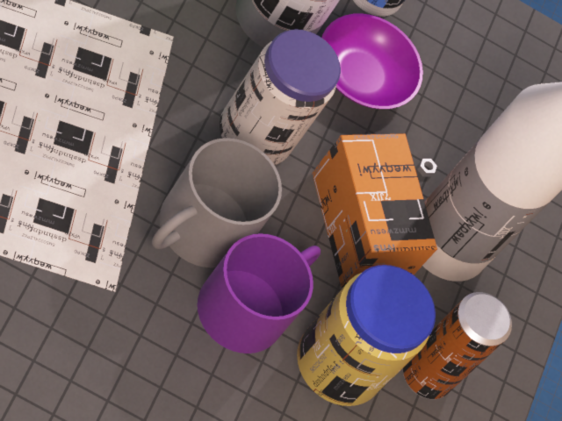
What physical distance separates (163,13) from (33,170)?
0.239 metres

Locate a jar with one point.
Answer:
(366, 335)

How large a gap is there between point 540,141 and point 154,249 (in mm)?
374

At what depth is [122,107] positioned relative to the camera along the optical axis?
194.3cm

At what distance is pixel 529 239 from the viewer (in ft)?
6.703

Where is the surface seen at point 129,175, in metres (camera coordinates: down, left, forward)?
(-0.033, 0.143, 1.910)

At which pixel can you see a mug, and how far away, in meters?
(226,191), 1.933 meters

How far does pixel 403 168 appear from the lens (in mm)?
1930

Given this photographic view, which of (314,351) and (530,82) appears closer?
(314,351)

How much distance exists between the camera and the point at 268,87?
1.866 m

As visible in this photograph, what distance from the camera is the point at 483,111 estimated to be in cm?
210.0

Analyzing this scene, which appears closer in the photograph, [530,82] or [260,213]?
[260,213]

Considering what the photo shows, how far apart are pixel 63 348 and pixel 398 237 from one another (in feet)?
1.088

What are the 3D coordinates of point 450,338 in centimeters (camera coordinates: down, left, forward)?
(11.5, -15.3, 182.3)

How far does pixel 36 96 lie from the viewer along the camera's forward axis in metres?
1.915

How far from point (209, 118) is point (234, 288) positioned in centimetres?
18.6

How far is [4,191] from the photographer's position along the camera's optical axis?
185.4 centimetres

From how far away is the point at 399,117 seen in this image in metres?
2.057

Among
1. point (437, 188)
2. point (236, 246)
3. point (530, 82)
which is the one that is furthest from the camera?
point (530, 82)
